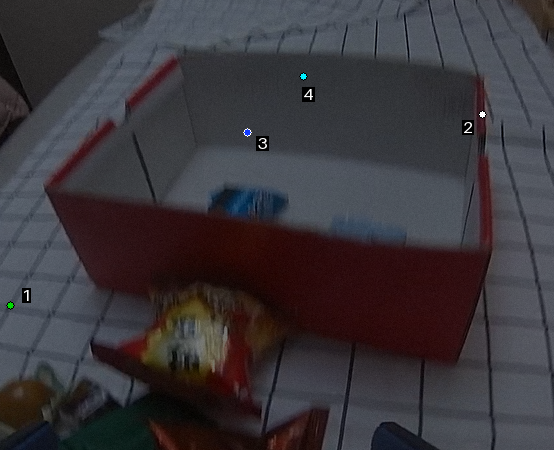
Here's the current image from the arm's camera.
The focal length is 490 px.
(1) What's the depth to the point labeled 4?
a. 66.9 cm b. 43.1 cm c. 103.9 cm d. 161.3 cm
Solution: b.
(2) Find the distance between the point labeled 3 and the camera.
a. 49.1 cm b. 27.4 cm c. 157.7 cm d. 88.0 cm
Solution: a.
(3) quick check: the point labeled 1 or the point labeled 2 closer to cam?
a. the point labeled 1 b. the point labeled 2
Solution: b.
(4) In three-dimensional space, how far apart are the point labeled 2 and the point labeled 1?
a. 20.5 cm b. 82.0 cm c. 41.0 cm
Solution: c.
